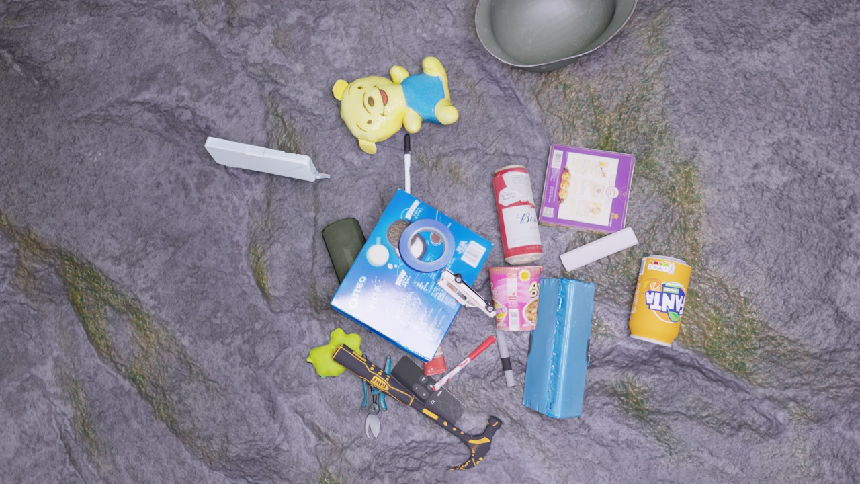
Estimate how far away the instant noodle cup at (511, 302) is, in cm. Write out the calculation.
Edges: (515, 266), (515, 331)
Physical span ~ 11.2 cm
Apparent span = 331 - 266 = 65 px
Focal length ~ 620 px
Depth = focal length * physical span / apparent span = 620 * 11.2 / 65 = 106.8 cm
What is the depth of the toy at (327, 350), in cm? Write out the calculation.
Edges: (316, 372), (358, 335)
Physical span ~ 10.4 cm
Apparent span = sqrt((358 - 316)**2 + (372 - 335)**2) = 56 px
Depth = focal length * physical span / apparent span = 620 * 10.4 / 56 = 115.1 cm
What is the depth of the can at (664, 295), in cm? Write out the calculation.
Edges: (666, 256), (649, 342)
Physical span ~ 14.7 cm
Apparent span = sqrt((666 - 649)**2 + (342 - 256)**2) = 88 px
Depth = focal length * physical span / apparent span = 620 * 14.7 / 88 = 103.6 cm
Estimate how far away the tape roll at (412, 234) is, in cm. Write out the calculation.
Edges: (398, 245), (455, 245)
Physical span ~ 9.5 cm
Apparent span = 455 - 398 = 57 px
Depth = focal length * physical span / apparent span = 620 * 9.5 / 57 = 103.3 cm
